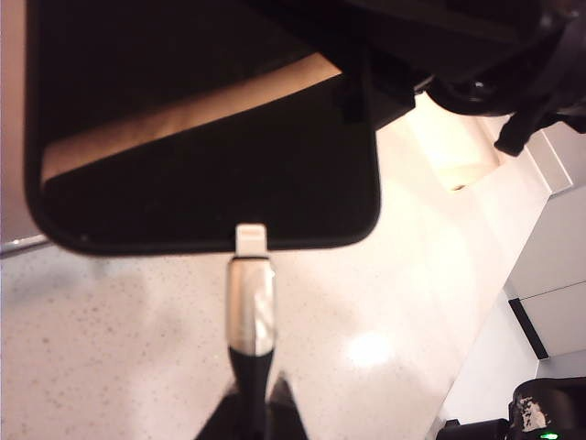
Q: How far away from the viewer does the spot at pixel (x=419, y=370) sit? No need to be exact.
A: 31 centimeters.
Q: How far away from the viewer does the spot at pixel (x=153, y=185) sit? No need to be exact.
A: 9 centimeters.
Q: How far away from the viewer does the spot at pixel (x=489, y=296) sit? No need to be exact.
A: 45 centimeters.
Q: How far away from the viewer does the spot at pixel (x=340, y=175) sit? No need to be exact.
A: 11 centimeters.
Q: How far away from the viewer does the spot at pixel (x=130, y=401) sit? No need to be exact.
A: 16 centimeters.
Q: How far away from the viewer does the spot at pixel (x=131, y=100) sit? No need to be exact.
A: 9 centimeters.
